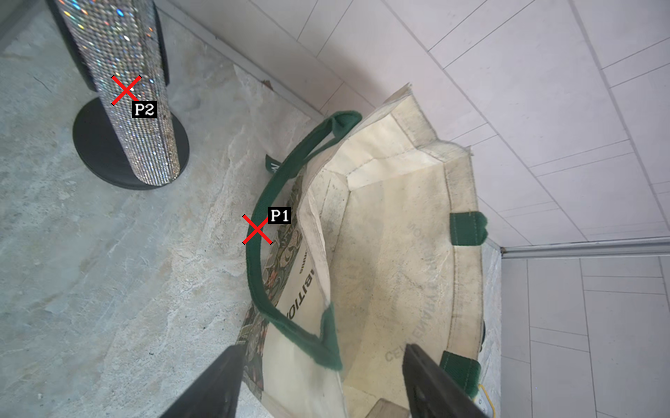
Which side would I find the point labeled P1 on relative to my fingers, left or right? Left
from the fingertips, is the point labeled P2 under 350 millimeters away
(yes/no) Yes
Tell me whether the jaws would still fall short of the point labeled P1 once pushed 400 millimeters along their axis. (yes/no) No
